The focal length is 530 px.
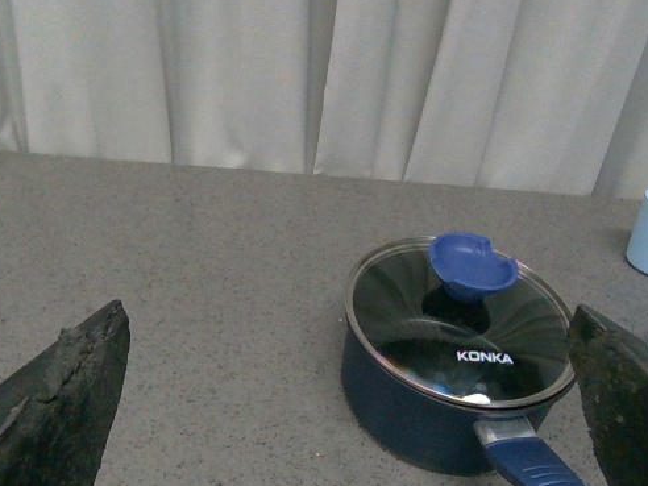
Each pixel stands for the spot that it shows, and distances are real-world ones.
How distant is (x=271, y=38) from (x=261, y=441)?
44.7 centimetres

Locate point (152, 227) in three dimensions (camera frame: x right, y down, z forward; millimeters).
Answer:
(-195, -18, 586)

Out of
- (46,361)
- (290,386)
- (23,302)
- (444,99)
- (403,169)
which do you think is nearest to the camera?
(46,361)

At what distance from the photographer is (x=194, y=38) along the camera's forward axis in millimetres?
624

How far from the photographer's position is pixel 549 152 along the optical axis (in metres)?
0.703

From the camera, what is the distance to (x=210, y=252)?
1.833 feet

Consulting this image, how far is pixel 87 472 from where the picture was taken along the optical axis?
84mm

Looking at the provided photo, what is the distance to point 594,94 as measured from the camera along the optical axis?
26.03 inches

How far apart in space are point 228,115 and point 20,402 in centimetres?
64.3

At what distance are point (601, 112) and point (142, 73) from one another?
1.905 feet

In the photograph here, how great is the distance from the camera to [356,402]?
0.397 metres

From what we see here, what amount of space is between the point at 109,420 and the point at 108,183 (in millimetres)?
621

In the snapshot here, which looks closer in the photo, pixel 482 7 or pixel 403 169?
pixel 482 7

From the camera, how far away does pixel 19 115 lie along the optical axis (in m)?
0.683

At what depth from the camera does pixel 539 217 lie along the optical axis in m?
0.687

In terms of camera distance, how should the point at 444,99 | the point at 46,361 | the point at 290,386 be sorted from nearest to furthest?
the point at 46,361
the point at 290,386
the point at 444,99

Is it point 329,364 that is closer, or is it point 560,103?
point 329,364

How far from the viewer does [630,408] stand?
0.086 metres

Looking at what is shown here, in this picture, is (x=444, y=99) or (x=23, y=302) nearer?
(x=23, y=302)

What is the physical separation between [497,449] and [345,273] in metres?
0.268

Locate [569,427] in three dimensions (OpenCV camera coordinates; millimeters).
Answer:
(193, 145, 427)

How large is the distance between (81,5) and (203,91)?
0.171 m

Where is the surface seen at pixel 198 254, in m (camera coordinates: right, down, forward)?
(-0.134, 0.012, 0.555)
